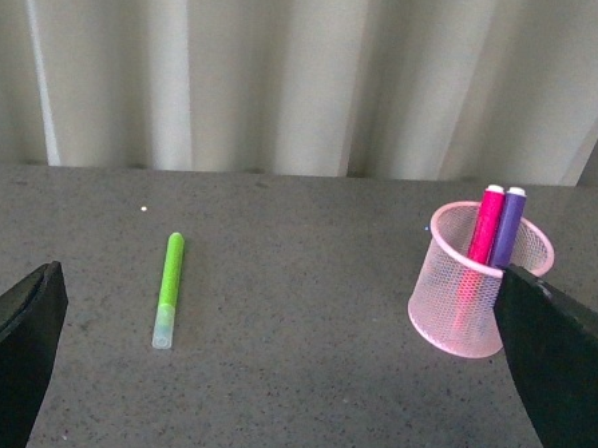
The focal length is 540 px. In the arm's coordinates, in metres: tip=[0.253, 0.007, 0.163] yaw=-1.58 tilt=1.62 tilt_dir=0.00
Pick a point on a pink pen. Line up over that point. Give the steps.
Pink pen: pixel (492, 198)
Spot straight below the gripper: below the image
Error right in the image ≈ 0.180 m
Error up in the image ≈ 0.241 m
Image right, in the arm's axes = (cos(yaw), sin(yaw)) = (cos(-1.58), sin(-1.58)) = (-0.009, -1.000)
Image up, in the arm's axes = (-sin(yaw), cos(yaw)) = (1.000, -0.009)
Move = error right × image right + error up × image up = 0.180 × (-0.009, -1.000) + 0.241 × (1.000, -0.009) = (0.239, -0.182) m
Goal = tip + move = (0.253, 0.007) + (0.239, -0.182) = (0.492, -0.175) m
Length of the move = √(0.239² + (-0.182)²) = 0.300 m
Already lined up (within 0.02 m)? 0.300 ≥ 0.02, so no
